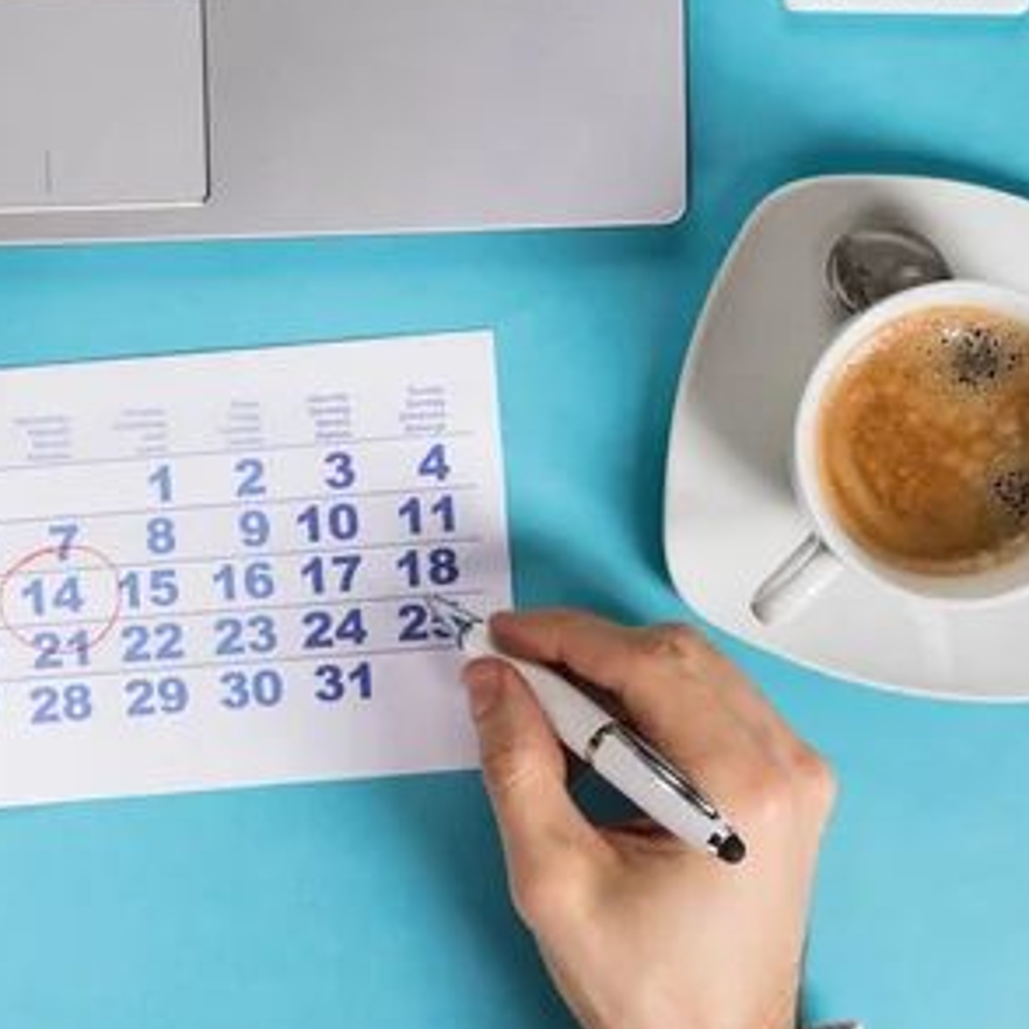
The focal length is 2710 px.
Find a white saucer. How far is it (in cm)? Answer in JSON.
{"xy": [761, 432], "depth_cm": 82.5}
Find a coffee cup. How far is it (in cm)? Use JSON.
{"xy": [1006, 565], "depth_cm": 78.6}
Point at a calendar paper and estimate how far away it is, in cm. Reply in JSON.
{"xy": [131, 572], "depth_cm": 84.3}
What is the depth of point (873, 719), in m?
0.840
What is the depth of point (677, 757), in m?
0.797
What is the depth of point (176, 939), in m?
0.842
